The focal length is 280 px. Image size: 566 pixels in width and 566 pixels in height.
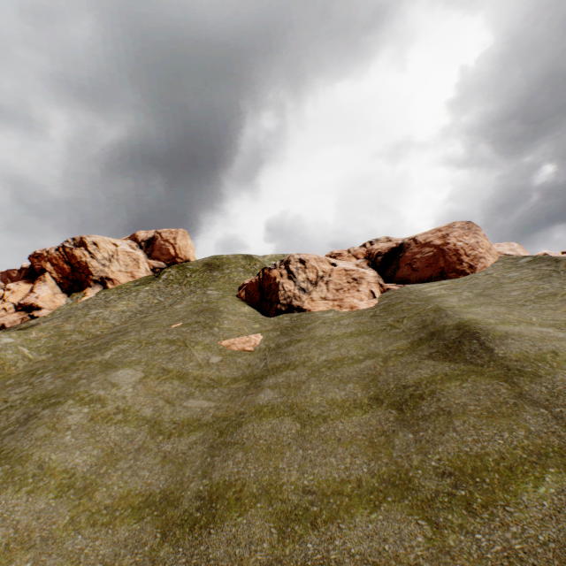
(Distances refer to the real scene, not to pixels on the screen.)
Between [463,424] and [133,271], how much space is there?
52848mm

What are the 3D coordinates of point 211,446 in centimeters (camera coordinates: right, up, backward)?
(-237, -543, -942)

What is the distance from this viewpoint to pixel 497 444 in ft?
20.0

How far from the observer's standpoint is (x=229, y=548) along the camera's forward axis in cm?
593

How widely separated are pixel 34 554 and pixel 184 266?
43.0 metres

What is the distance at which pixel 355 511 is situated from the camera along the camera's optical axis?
5.88 m

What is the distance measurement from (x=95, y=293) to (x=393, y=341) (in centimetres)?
4738

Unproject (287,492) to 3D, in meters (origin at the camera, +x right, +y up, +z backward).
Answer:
(0.12, -5.08, -6.87)

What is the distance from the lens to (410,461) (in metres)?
6.55

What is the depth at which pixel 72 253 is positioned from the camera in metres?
46.9

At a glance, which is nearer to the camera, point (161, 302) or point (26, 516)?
point (26, 516)

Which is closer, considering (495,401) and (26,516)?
(495,401)

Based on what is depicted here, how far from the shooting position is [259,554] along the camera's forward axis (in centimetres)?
562

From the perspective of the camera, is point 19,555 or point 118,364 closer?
point 19,555

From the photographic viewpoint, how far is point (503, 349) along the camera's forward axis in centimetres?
896

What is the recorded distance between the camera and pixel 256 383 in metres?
12.9

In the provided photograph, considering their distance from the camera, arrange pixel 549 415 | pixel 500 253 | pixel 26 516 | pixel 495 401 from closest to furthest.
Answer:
1. pixel 549 415
2. pixel 495 401
3. pixel 26 516
4. pixel 500 253

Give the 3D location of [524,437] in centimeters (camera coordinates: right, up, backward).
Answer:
(519, -331, -608)

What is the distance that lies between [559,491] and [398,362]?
6.28 metres

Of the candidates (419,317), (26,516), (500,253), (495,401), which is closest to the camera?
(495,401)

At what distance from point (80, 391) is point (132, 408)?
3375mm

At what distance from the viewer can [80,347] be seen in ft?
74.6

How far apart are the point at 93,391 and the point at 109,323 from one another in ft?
58.1
